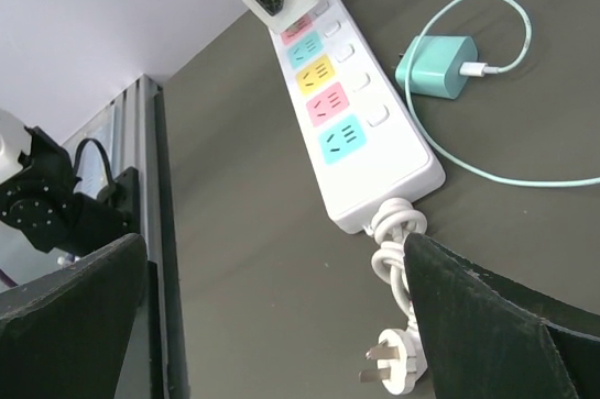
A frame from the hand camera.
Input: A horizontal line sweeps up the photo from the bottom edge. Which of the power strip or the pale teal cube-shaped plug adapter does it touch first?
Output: the power strip
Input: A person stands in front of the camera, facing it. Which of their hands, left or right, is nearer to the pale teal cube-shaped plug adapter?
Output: left
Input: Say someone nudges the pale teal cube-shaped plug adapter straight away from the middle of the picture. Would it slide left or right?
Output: right
